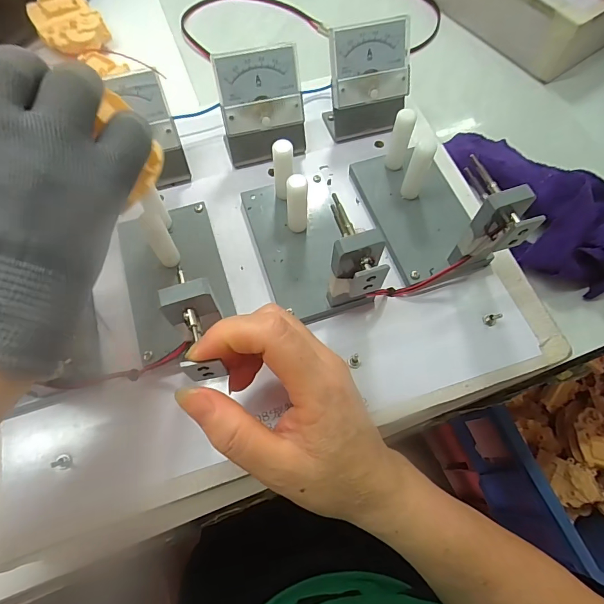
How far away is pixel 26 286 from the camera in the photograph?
0.521 ft

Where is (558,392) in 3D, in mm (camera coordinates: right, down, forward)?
(455, 162, 708)

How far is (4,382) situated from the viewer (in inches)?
6.25

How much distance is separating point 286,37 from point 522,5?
281 mm

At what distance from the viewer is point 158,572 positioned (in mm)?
525

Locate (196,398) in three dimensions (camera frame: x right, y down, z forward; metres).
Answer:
(-0.049, 0.044, 0.183)

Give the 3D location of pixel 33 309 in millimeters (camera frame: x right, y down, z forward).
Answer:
(-109, 3, 162)

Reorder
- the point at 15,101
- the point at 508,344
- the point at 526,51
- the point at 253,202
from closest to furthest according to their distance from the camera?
the point at 15,101
the point at 508,344
the point at 253,202
the point at 526,51

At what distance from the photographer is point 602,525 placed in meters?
0.662

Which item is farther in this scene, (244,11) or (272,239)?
(244,11)

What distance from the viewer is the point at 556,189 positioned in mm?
358

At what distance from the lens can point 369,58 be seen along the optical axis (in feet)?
1.041

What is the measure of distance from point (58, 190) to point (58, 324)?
57 mm

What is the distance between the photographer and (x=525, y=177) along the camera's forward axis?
1.224 feet

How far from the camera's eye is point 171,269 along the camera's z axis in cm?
29.3

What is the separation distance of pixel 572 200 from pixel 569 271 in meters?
0.062

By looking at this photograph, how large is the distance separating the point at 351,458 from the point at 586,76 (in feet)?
1.854

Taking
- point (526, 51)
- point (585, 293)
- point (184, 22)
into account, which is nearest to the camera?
point (585, 293)

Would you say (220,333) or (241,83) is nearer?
(220,333)

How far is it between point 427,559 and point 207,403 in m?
0.158

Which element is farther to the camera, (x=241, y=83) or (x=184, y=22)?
(x=184, y=22)

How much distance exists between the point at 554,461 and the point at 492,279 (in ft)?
1.705

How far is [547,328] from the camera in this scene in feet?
0.938
